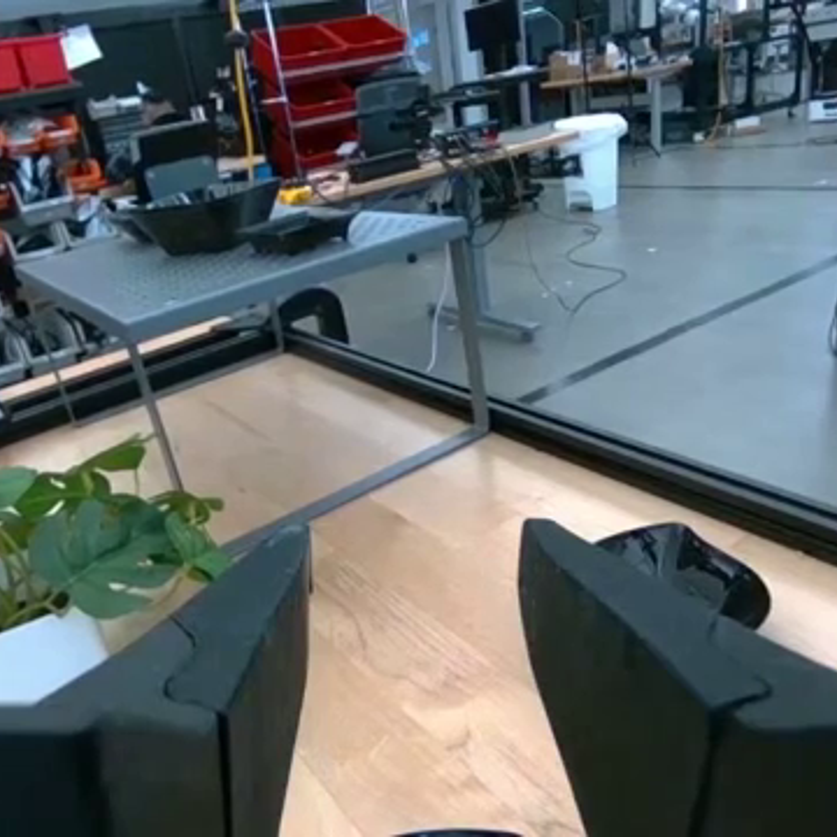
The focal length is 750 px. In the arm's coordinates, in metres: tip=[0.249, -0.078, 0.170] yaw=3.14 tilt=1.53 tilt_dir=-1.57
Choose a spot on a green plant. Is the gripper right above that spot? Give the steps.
Green plant: at (19, 547)
Spot straight below the gripper: below the picture
Error right in the picture ≈ -0.161 m
Error up in the picture ≈ 0.173 m
Picture right, in the arm's axes = (cos(yaw), sin(yaw)) = (cos(3.14), sin(3.14)) = (-1.000, 0.002)
Picture up, in the arm's axes = (-sin(yaw), cos(yaw)) = (-0.002, -1.000)
Move = error right * picture right + error up * picture up = -0.161 * (-1.000, 0.002) + 0.173 * (-0.002, -1.000) = (0.161, -0.173) m
New position = tip + move = (0.249, -0.078) + (0.161, -0.173) = (0.410, -0.251) m
Length of the move = sqrt(0.161^2 + (-0.173)^2) = 0.236 m
Lined up (within 0.02 m)? 0.236 >= 0.02, so no
